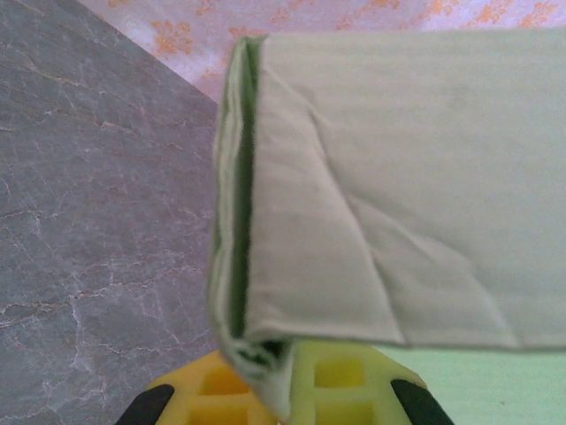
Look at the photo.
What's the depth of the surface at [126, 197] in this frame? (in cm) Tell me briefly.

The camera sees the surface at [126, 197] at a depth of 31 cm.

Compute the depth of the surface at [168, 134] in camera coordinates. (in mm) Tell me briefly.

The z-distance from the camera to the surface at [168, 134] is 400 mm.

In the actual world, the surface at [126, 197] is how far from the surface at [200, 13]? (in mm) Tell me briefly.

Taking depth into account, the surface at [126, 197] and the surface at [200, 13] are 250 mm apart.

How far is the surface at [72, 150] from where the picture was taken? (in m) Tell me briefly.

The surface at [72, 150] appears at a camera distance of 0.28 m.

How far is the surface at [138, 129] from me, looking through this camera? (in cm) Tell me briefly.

Seen from the camera, the surface at [138, 129] lies at a depth of 36 cm.

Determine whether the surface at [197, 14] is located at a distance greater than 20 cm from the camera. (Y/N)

Y

